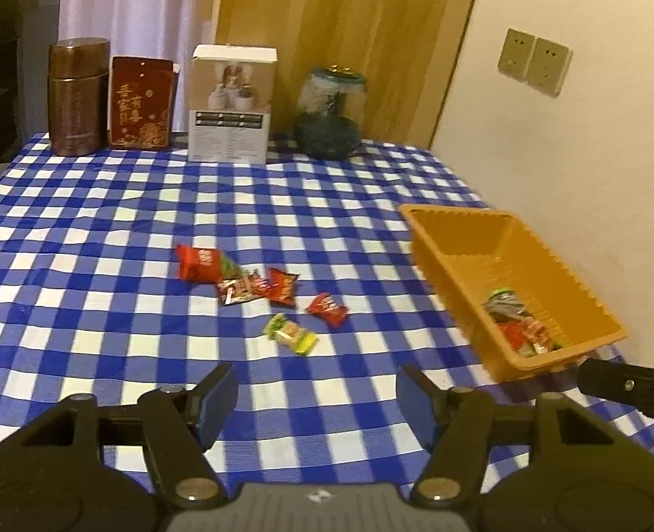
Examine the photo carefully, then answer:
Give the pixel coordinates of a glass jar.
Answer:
[330,113]

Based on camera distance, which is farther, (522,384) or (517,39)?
(517,39)

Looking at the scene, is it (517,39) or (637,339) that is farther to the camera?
(517,39)

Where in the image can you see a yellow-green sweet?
[291,335]

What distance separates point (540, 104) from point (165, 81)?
629mm

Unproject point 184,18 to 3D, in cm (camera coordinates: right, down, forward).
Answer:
(-52.5, -92.6, 128.1)

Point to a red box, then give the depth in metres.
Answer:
[142,102], 0.603 metres

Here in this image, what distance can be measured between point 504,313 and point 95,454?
0.394 metres

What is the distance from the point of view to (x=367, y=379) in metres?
0.371

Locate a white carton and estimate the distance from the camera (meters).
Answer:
[233,105], 0.617 meters

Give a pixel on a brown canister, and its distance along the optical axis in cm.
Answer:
(78,97), 54.8 cm

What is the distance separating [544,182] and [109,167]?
712 millimetres

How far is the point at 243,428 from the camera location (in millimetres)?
306

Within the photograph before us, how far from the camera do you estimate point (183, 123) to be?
741 mm

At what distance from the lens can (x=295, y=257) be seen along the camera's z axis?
501mm

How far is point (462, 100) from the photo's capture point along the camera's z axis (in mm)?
809

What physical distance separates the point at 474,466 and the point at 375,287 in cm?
42.0

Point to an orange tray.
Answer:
[446, 246]

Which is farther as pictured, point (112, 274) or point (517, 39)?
point (517, 39)

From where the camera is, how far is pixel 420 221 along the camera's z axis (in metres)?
0.531

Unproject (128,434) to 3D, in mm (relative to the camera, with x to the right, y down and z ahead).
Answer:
(-46, 39, 82)

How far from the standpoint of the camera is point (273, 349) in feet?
1.249

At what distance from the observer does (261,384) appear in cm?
34.5
